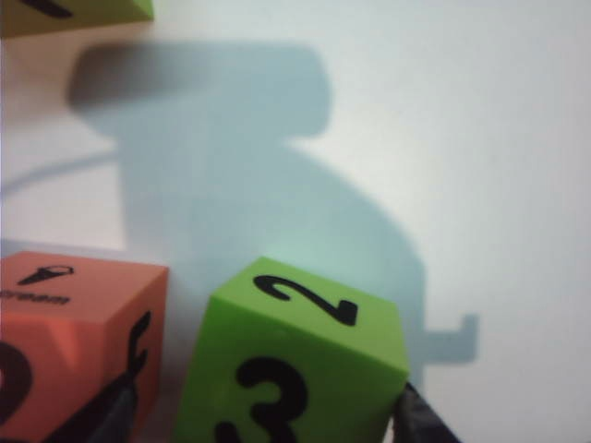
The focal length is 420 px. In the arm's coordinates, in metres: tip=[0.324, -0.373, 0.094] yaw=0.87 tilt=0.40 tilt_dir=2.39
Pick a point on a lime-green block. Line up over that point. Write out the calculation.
Lime-green block: at (291, 370)
Where the gripper would land: (262, 386)
Error right in the image ≈ 0.006 m
Error up in the image ≈ 0.004 m
Image right, in the arm's axes = (cos(yaw), sin(yaw)) = (cos(0.87), sin(0.87)) = (0.645, 0.764)
Image up, in the arm's axes = (-sin(yaw), cos(yaw)) = (-0.764, 0.645)
Move = error right * image right + error up * image up = 0.006 * (0.645, 0.764) + 0.004 * (-0.764, 0.645) = (0.001, 0.007) m
Target = tip + move = (0.324, -0.373) + (0.001, 0.007) = (0.325, -0.366) m
Length of the move = sqrt(0.001^2 + 0.007^2) = 0.007 m
Lined up before moving (within 0.02 m)? 0.007 < 0.02, so yes
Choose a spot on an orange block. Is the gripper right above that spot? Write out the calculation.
Orange block: at (69, 346)
Where the gripper would land: (262, 386)
Error right in the image ≈ -0.043 m
Error up in the image ≈ 0.009 m
Image right, in the arm's axes = (cos(yaw), sin(yaw)) = (cos(0.87), sin(0.87)) = (0.645, 0.764)
Image up, in the arm's axes = (-sin(yaw), cos(yaw)) = (-0.764, 0.645)
Move = error right * image right + error up * image up = -0.043 * (0.645, 0.764) + 0.009 * (-0.764, 0.645) = (-0.035, -0.027) m
Target = tip + move = (0.324, -0.373) + (-0.035, -0.027) = (0.289, -0.400) m
Length of the move = sqrt((-0.035)^2 + (-0.027)^2) = 0.044 m
Lined up (within 0.02 m)? 0.044 >= 0.02, so no
